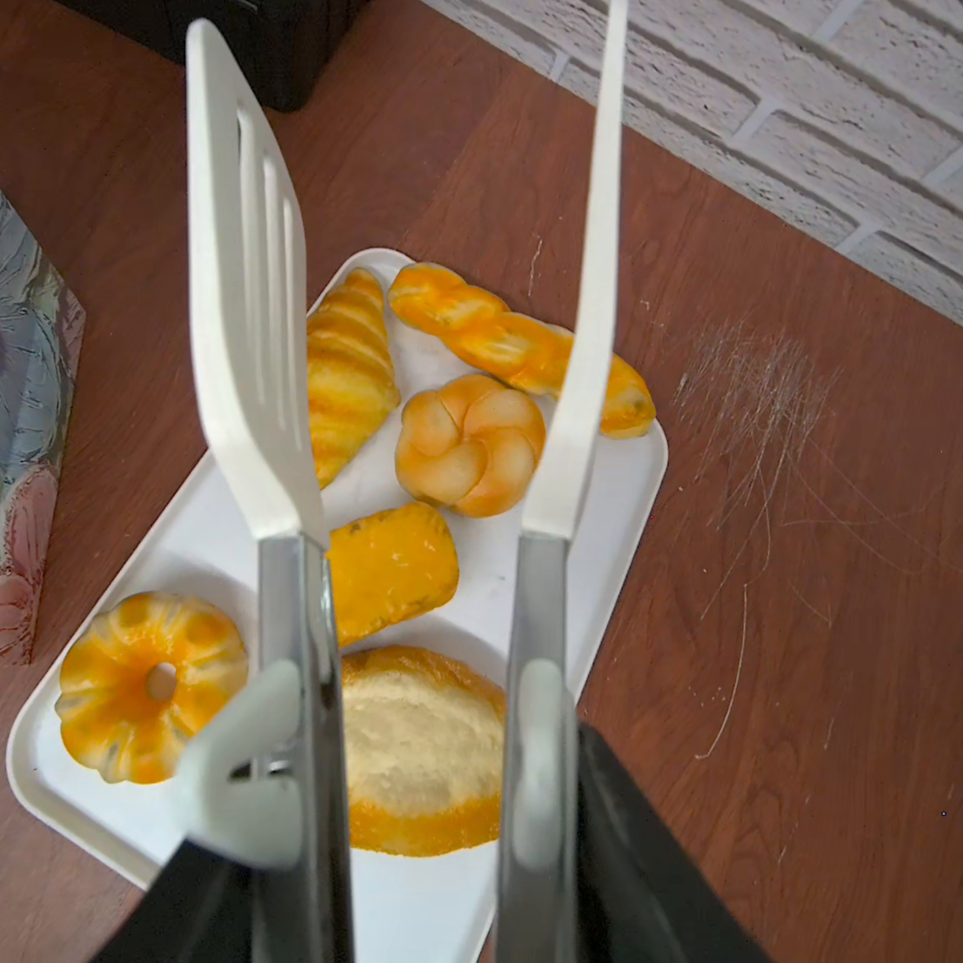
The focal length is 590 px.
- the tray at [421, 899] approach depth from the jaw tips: 11.7 centimeters
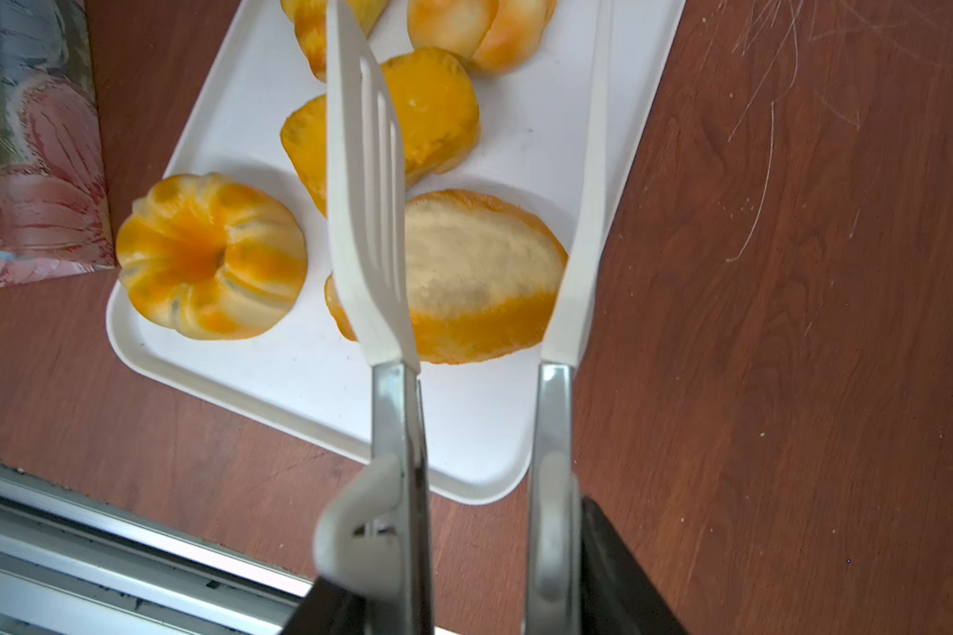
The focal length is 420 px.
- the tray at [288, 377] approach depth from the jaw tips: 14.5 centimeters
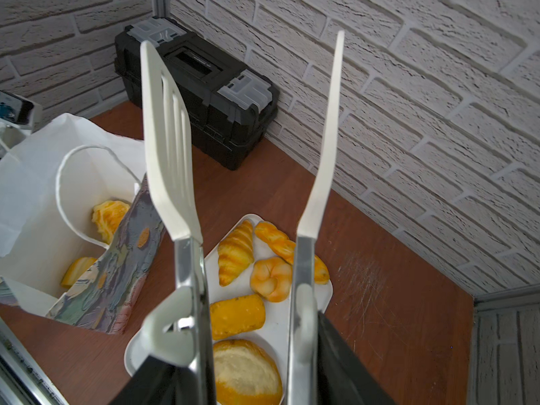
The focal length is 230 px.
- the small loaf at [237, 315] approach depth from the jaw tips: 22.4 centimeters
